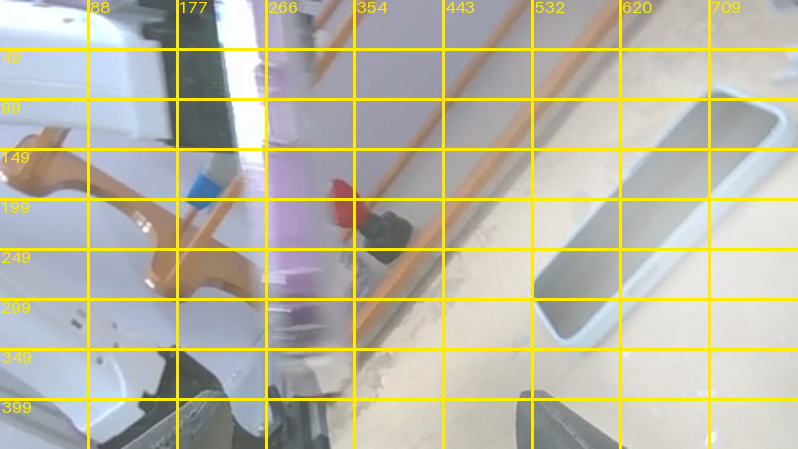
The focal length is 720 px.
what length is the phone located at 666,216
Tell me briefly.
Around 5.9 in long.
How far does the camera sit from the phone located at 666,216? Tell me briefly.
Looks like 14.0 in.
